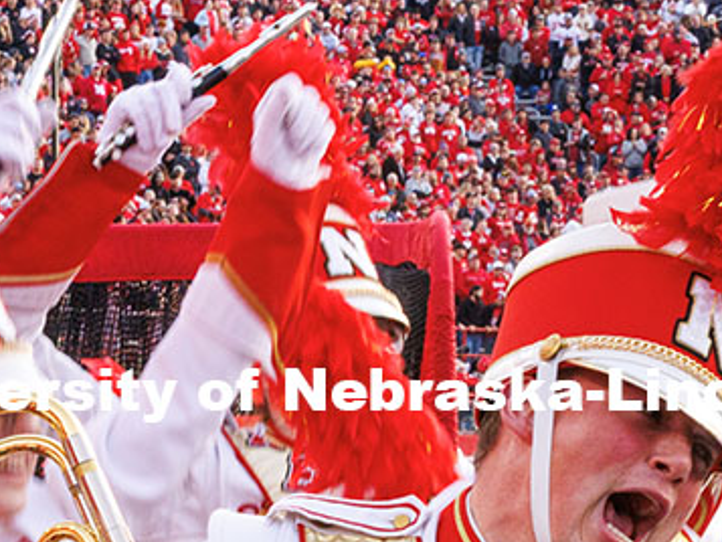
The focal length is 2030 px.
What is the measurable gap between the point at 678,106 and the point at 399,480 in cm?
170

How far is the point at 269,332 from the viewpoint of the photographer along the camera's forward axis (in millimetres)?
3540

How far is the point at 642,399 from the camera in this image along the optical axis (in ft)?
8.34

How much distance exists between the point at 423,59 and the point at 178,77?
68.2 feet

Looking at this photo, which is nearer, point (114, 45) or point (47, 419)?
point (47, 419)

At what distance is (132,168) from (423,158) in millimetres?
18064

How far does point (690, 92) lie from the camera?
2876mm

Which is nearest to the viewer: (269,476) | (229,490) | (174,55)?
(229,490)

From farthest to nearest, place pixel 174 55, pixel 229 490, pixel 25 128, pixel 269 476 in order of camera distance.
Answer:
1. pixel 174 55
2. pixel 269 476
3. pixel 229 490
4. pixel 25 128

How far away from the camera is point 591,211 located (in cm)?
290

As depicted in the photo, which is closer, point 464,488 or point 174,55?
point 464,488

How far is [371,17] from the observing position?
81.3ft

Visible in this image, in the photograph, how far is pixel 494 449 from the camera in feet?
8.73

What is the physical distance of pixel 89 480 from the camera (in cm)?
257

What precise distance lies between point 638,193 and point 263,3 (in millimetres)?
21189

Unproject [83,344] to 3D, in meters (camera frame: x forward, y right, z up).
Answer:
(8.63, -1.18, -0.31)

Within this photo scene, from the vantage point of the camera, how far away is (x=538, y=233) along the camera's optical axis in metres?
20.3

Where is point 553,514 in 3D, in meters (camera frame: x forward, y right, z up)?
(2.52, 0.24, -0.30)

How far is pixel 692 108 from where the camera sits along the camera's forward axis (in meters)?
2.86

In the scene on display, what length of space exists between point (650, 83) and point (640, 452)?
22.2m

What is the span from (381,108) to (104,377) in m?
16.6

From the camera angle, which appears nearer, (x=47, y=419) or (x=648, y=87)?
(x=47, y=419)

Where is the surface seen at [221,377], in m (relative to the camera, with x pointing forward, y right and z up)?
(3.49, -0.24, -0.18)
